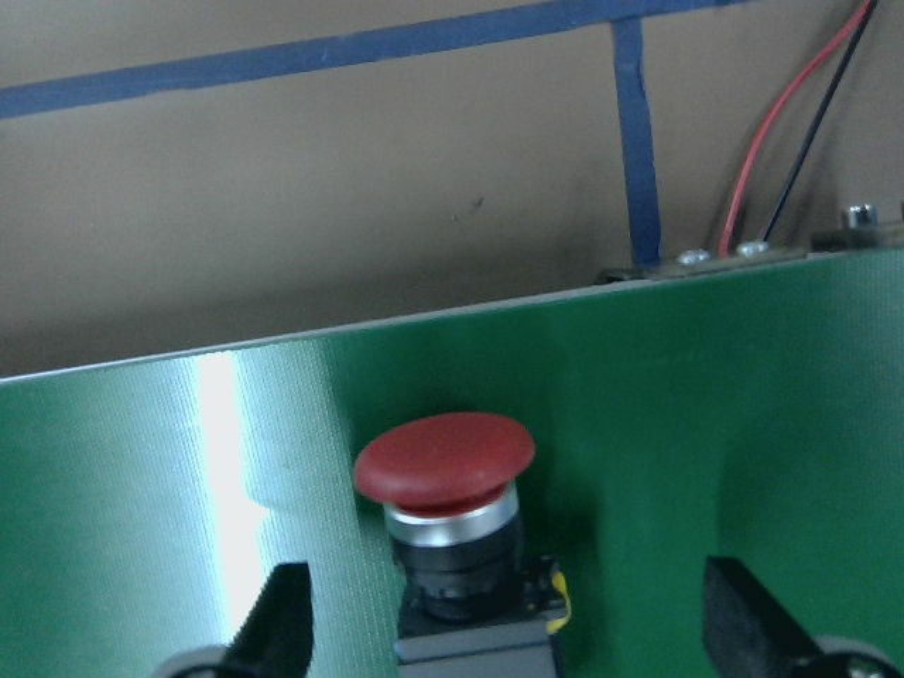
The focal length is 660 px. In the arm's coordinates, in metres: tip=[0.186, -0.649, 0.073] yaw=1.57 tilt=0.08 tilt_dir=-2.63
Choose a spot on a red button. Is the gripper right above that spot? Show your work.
Red button: at (444, 465)
Where the gripper would land: (503, 575)
Error right in the image ≈ -0.013 m
Error up in the image ≈ 0.031 m
Image right, in the arm's axes = (cos(yaw), sin(yaw)) = (cos(1.57), sin(1.57)) = (0.001, 1.000)
Image up, in the arm's axes = (-sin(yaw), cos(yaw)) = (-1.000, 0.001)
Move = error right * image right + error up * image up = -0.013 * (0.001, 1.000) + 0.031 * (-1.000, 0.001) = (-0.031, -0.013) m
Goal = tip + move = (0.186, -0.649) + (-0.031, -0.013) = (0.155, -0.662) m
Distance to move = sqrt((-0.031)^2 + (-0.013)^2) = 0.034 m
Lined up (within 0.02 m)? 0.034 >= 0.02, so no
